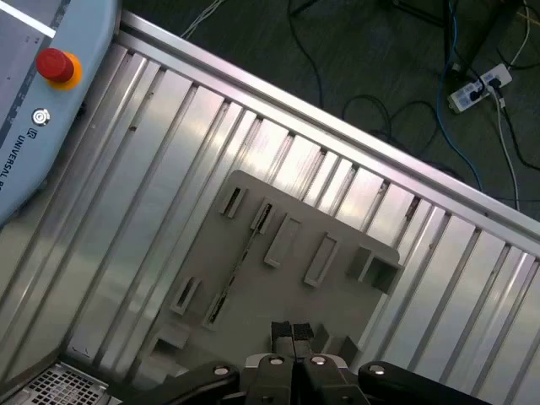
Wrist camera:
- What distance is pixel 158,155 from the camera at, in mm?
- 369 millimetres
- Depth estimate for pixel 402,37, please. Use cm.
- 122.4 centimetres
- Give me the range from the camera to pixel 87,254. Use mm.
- 362 millimetres
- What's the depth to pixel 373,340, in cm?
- 37.2 centimetres
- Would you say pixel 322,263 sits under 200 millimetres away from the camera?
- nope
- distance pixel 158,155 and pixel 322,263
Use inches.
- 8.5 inches
